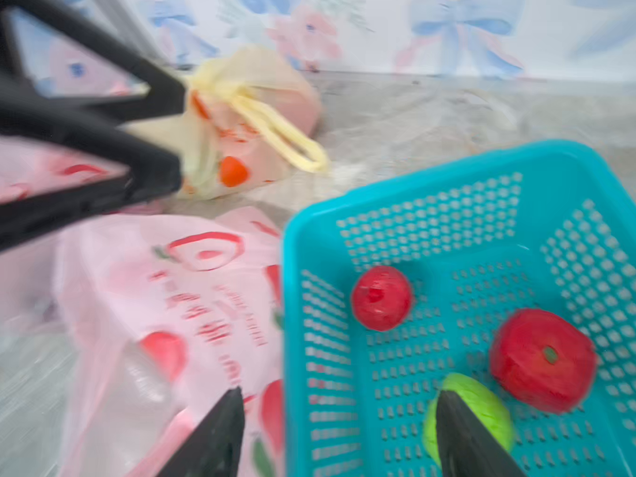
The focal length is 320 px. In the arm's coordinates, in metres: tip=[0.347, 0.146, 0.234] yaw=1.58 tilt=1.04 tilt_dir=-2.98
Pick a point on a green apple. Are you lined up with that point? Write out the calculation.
Green apple: at (487, 409)
Going straight down, the gripper lands at: (411, 429)
Error right in the image ~ 0.061 m
Error up in the image ~ 0.010 m
Image right, in the arm's axes = (cos(yaw), sin(yaw)) = (cos(1.58), sin(1.58)) = (-0.009, 1.000)
Image up, in the arm's axes = (-sin(yaw), cos(yaw)) = (-1.000, -0.009)
Move = error right * image right + error up * image up = 0.061 * (-0.009, 1.000) + 0.010 * (-1.000, -0.009) = (-0.011, 0.061) m
Target = tip + move = (0.347, 0.146) + (-0.011, 0.061) = (0.336, 0.207) m
Distance to move = sqrt((-0.011)**2 + 0.061**2) = 0.062 m
Lined up (within 0.02 m)? 0.062 >= 0.02, so no
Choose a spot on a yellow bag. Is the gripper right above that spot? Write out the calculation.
Yellow bag: at (252, 125)
Going straight down, the gripper lands at: (411, 429)
Error right in the image ~ -0.150 m
Error up in the image ~ 0.286 m
Image right, in the arm's axes = (cos(yaw), sin(yaw)) = (cos(1.58), sin(1.58)) = (-0.009, 1.000)
Image up, in the arm's axes = (-sin(yaw), cos(yaw)) = (-1.000, -0.009)
Move = error right * image right + error up * image up = -0.150 * (-0.009, 1.000) + 0.286 * (-1.000, -0.009) = (-0.285, -0.153) m
Target = tip + move = (0.347, 0.146) + (-0.285, -0.153) = (0.062, -0.007) m
Distance to move = sqrt((-0.285)**2 + (-0.153)**2) = 0.323 m
Lined up (within 0.02 m)? 0.323 >= 0.02, so no
